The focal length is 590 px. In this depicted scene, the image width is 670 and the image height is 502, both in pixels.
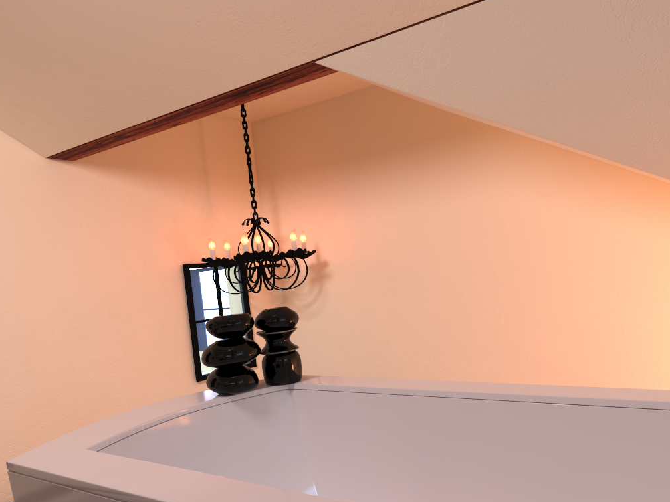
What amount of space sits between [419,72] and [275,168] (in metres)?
2.07

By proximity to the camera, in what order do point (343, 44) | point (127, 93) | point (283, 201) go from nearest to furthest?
point (343, 44), point (127, 93), point (283, 201)

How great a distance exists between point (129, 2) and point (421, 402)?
1357mm

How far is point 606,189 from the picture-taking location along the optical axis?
8.27 ft

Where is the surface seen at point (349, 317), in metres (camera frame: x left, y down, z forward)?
(-0.08, 0.38, 3.33)

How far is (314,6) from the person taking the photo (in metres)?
1.57

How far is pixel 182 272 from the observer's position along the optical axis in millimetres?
3142

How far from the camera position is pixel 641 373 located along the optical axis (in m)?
2.46

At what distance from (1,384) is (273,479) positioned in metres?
1.47

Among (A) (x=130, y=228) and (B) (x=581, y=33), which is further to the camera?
(A) (x=130, y=228)

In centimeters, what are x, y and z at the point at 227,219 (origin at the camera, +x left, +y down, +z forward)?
(63, -18, 346)

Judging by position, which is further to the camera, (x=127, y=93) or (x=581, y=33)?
(x=127, y=93)

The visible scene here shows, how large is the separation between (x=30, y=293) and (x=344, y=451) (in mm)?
1685

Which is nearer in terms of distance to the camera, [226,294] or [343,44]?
[343,44]

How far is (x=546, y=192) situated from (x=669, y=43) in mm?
1363

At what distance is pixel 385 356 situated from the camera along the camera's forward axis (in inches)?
126

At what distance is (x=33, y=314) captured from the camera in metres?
2.48

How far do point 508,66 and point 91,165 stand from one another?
2.04 meters

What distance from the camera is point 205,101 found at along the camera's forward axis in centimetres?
202

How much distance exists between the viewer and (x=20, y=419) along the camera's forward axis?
240 centimetres

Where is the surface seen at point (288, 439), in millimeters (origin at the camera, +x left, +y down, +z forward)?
(124, 497, 1535)

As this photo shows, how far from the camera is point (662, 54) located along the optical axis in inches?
53.2

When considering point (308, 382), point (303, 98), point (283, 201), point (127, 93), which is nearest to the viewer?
point (308, 382)
